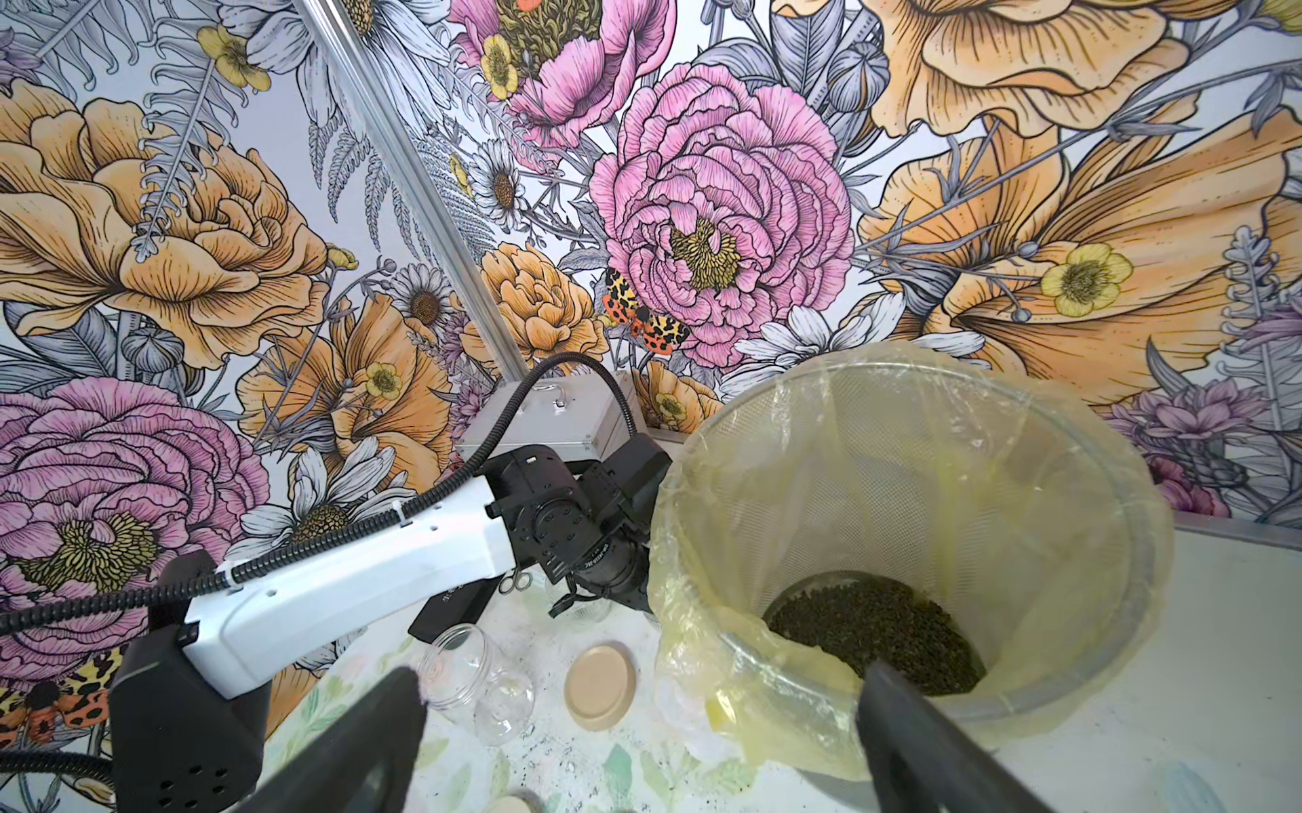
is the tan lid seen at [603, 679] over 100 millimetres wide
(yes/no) no
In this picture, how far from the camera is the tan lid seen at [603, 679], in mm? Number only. 529
